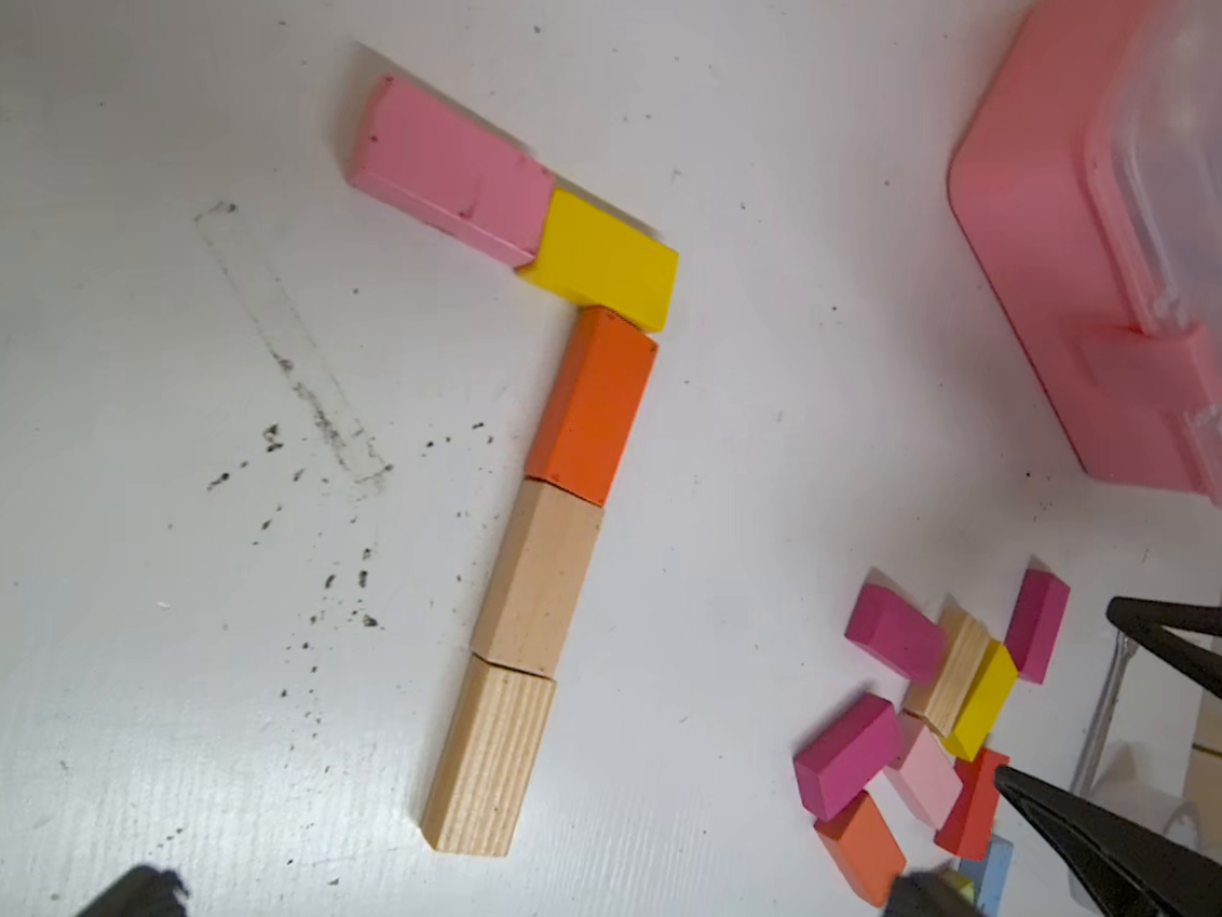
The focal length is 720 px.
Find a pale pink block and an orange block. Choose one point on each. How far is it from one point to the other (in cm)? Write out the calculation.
Pale pink block: at (436, 163), depth ≈ 21.4 cm
Orange block: at (580, 442), depth ≈ 25.0 cm
Difference in the image plane ≈ 8.7 cm
Depth difference = 25.0 - 21.4 = 3.6 cm
Total distance = sqrt(difference in the image plane^2 + depth difference^2) = sqrt(8.7^2 + 3.6^2) = 9.4 cm
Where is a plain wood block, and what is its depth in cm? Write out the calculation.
Pixel: (501, 712)
Edges: (444, 749), (530, 776)
Size in pixels = sqrt((530 - 444)^2 + (776 - 749)^2) = 90 px
Actual size ≈ 3.2 cm
Distance = focal length * actual size / size in pixels = 720 * 3.2 / 90 = 25.6 cm
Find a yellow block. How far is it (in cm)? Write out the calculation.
Pixel: (601, 263)
Edges: (587, 304), (625, 223)
Size in pixels = sqrt((625 - 587)^2 + (304 - 223)^2) = 89 px
Actual size ≈ 3.0 cm
Distance = focal length * actual size / size in pixels = 720 * 3.0 / 89 = 24.3 cm
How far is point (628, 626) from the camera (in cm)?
28.8
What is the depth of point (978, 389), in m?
0.395
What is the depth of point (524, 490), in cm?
25.2
